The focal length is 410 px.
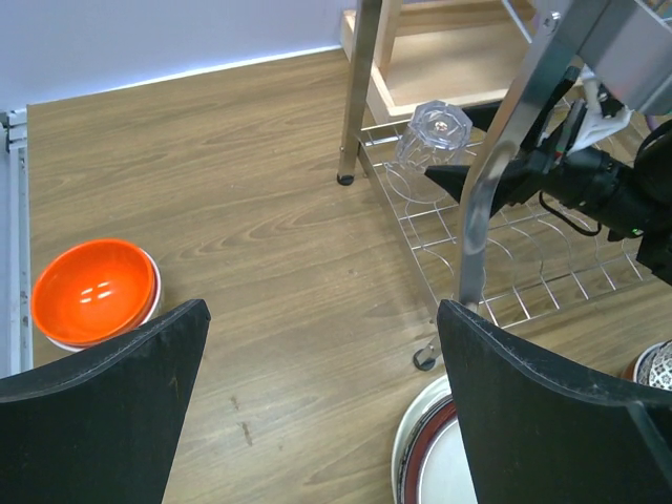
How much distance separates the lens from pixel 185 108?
1.999 feet

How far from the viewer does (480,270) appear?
30.3 cm

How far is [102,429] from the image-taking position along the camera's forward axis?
8.4 cm

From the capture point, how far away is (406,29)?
27.45 inches

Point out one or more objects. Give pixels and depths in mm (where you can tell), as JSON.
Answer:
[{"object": "orange bowl", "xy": [93, 292], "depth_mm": 422}, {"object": "clear glass", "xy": [432, 142]}]

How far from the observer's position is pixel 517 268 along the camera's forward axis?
0.518 meters

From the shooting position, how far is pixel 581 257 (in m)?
0.532

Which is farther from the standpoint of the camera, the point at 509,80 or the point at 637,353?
the point at 509,80

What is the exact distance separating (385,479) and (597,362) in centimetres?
27.8

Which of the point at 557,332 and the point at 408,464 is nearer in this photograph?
the point at 408,464

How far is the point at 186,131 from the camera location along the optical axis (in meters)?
0.589

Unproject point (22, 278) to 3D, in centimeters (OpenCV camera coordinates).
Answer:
(-37.8, 2.6, 48.5)

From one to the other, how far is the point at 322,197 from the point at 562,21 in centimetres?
40.1

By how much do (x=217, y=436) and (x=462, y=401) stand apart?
1.169 feet

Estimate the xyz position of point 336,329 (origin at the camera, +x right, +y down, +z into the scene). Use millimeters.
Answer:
(-3, 82, 469)

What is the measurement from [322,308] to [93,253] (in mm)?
249

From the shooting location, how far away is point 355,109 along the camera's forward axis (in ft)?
1.458

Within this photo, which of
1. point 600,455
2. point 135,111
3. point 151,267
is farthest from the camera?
point 135,111
